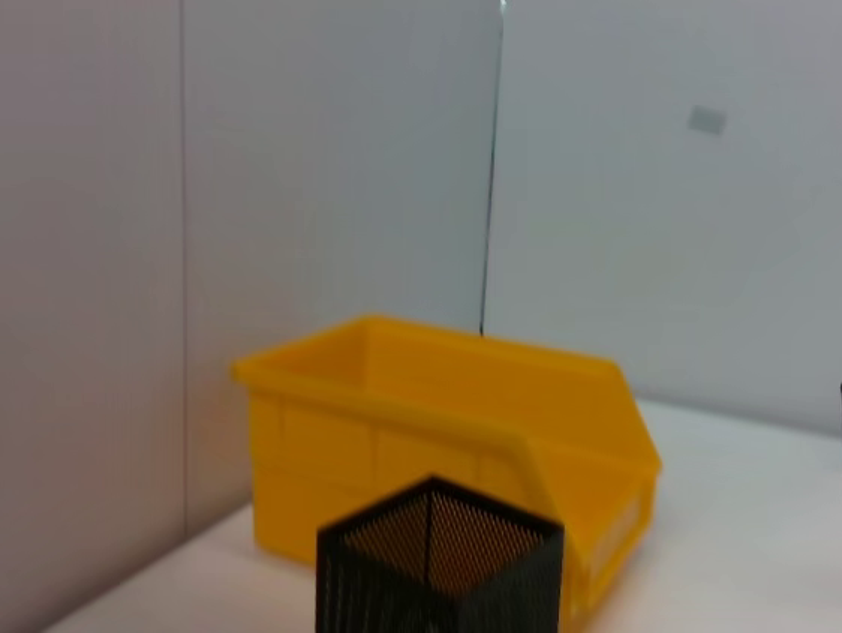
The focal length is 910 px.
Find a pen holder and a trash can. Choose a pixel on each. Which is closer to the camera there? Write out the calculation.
Pen holder: pixel (438, 560), depth ≈ 40.9 cm
Trash can: pixel (451, 416), depth ≈ 46.5 cm
Compare the depths: 40.9 < 46.5
Answer: pen holder
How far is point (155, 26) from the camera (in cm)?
48.9
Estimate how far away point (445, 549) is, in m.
0.407
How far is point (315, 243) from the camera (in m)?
0.646
